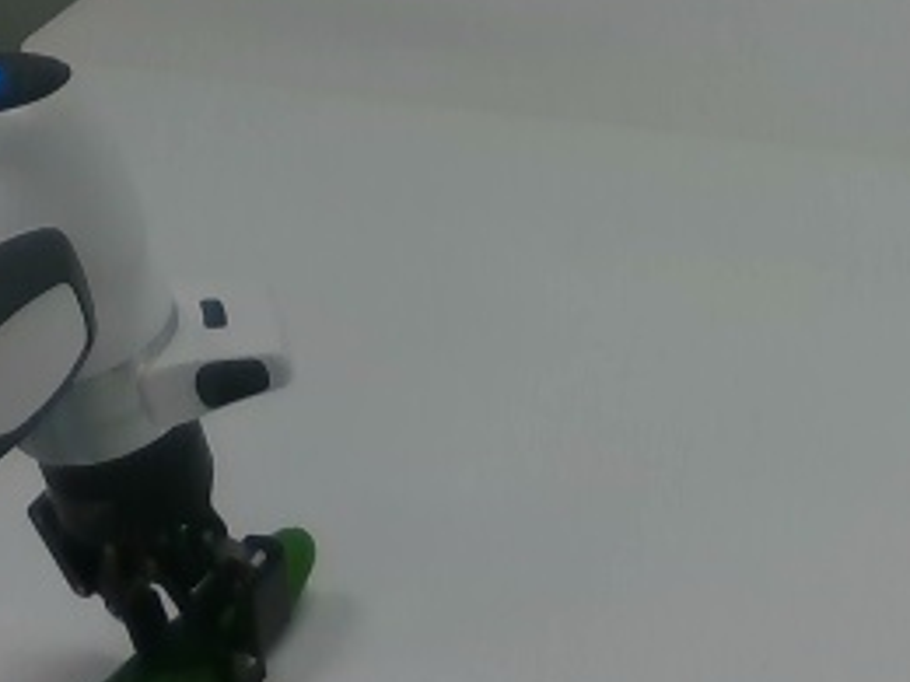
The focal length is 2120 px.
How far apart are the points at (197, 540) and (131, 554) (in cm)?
4.9
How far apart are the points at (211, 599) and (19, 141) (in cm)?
27.4
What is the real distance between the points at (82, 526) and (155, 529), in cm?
3.3
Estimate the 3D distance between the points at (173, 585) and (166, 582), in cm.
0.4
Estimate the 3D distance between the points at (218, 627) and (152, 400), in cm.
14.5
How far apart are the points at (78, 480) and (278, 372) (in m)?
0.101
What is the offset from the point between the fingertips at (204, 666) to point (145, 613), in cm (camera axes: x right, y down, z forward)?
-3.0, -2.6, 0.2
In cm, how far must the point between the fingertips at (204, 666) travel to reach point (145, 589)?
4.9
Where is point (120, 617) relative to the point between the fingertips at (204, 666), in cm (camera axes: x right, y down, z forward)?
-4.0, -2.6, -1.0
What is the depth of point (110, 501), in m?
0.946
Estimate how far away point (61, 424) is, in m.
0.910
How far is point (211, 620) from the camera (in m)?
1.003
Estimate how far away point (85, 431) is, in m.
0.913
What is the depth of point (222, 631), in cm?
100.5
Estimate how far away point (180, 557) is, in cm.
98.6
